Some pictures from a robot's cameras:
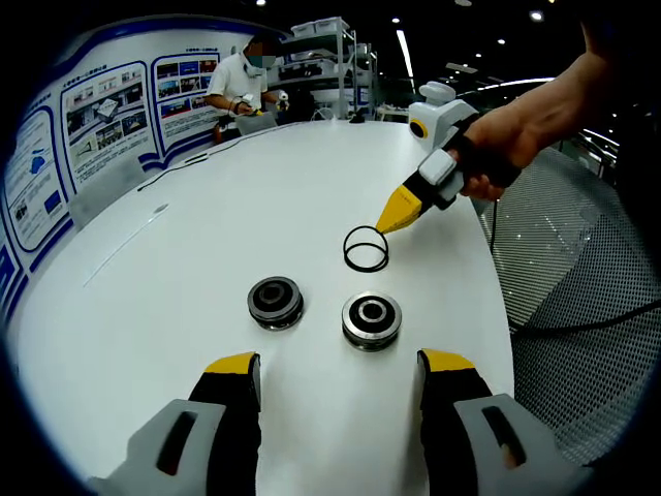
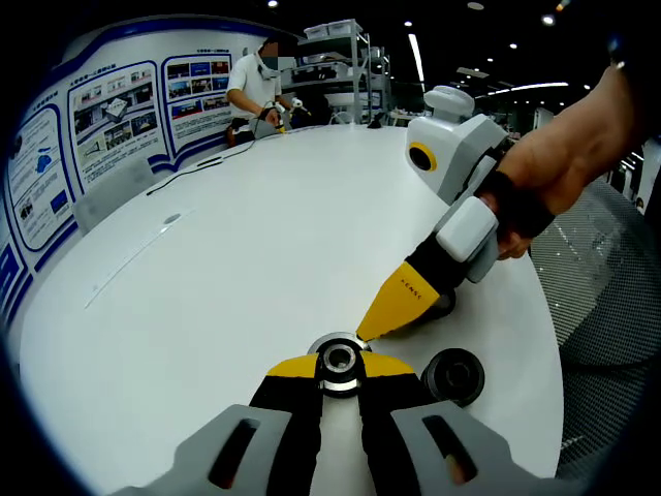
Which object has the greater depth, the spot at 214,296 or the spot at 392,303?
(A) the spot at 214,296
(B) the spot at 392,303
(A) the spot at 214,296
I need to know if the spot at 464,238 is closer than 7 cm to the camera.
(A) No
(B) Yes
(A) No
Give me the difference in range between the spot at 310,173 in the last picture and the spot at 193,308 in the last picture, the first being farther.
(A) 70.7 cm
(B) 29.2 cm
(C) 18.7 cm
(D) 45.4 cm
(B) 29.2 cm
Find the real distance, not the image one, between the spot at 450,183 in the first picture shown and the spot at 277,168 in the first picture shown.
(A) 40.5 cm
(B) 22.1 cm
(A) 40.5 cm
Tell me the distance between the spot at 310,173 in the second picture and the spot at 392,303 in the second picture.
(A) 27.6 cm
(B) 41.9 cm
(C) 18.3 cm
(B) 41.9 cm
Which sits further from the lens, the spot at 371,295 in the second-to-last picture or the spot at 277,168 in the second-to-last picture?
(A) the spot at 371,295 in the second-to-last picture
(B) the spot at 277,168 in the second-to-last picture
(B) the spot at 277,168 in the second-to-last picture
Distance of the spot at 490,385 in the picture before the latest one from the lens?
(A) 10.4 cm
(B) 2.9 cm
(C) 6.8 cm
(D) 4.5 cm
(A) 10.4 cm
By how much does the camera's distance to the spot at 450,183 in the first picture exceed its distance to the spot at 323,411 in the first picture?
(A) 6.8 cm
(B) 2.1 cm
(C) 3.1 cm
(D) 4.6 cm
(A) 6.8 cm
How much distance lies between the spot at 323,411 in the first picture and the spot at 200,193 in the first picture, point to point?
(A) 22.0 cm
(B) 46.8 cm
(B) 46.8 cm
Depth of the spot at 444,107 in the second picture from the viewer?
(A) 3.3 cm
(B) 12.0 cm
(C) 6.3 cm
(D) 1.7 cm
(B) 12.0 cm
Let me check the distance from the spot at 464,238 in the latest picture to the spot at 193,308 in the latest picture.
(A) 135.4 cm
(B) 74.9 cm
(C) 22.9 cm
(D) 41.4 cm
(C) 22.9 cm
